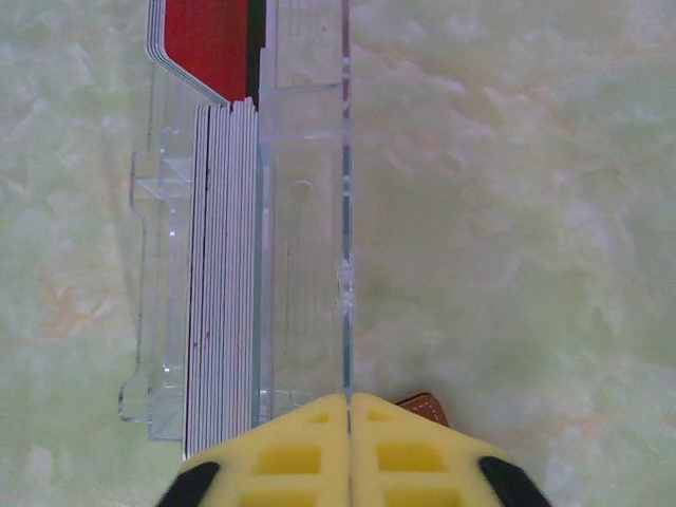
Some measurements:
**Question:** What's the length of the vector from the point at (612, 161) to the point at (495, 367)?
A) 4 in B) 3 in
**Answer:** A

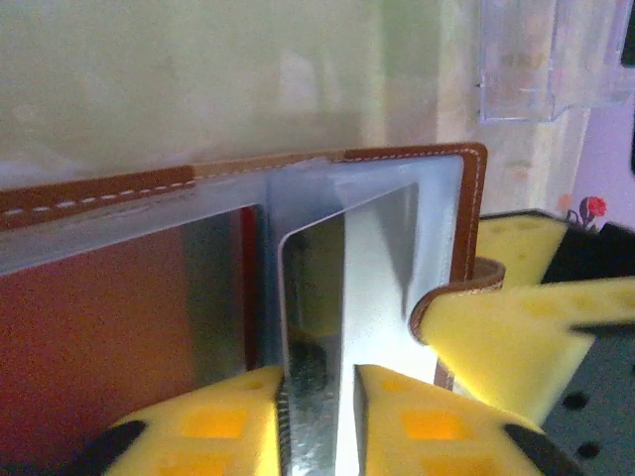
**Question:** What's the length of the vector from the point at (414, 324) to the point at (467, 44)?
A) 5 in B) 2 in
**Answer:** A

